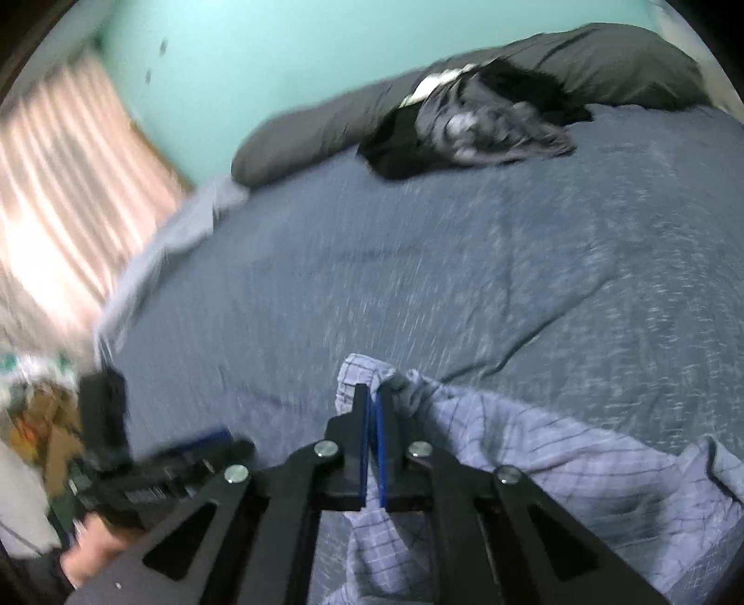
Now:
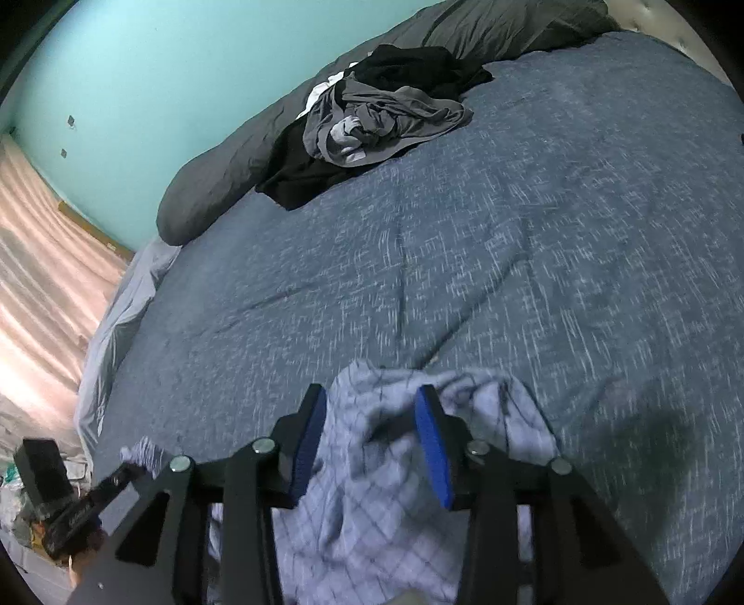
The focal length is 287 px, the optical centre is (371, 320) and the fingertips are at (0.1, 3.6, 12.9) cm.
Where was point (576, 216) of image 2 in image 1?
[656, 258]
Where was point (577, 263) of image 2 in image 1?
[652, 294]
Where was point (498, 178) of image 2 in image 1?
[597, 210]
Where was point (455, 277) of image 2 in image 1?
[558, 278]
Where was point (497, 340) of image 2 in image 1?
[587, 336]
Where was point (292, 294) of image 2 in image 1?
[391, 254]
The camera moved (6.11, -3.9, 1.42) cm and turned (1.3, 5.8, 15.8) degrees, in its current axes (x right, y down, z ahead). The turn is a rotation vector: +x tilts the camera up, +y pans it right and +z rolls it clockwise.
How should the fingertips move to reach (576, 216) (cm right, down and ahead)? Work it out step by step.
Same point in image 1: (656, 258)
Lens distortion: too large to triangulate
Estimated depth ≈ 17.2 cm
Right of the camera ≈ 16.2 cm
Down from the camera ≈ -8.2 cm
From the fingertips = (right, down, depth) − fingertips = (16.2, -8.2, 17.2) − (0.1, 3.6, 12.9) = (16.1, -11.8, 4.3) cm
Would the fingertips close on that exact spot? no
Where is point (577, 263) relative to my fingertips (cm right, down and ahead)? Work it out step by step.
Same point in image 1: (652, 294)
Lens distortion: too large to triangulate
Estimated depth ≈ 15.8 cm
Right of the camera ≈ 14.3 cm
Down from the camera ≈ -4.0 cm
From the fingertips = (right, down, depth) − fingertips = (14.3, -4.0, 15.8) − (0.1, 3.6, 12.9) = (14.2, -7.6, 2.9) cm
Would the fingertips close on that exact spot? no
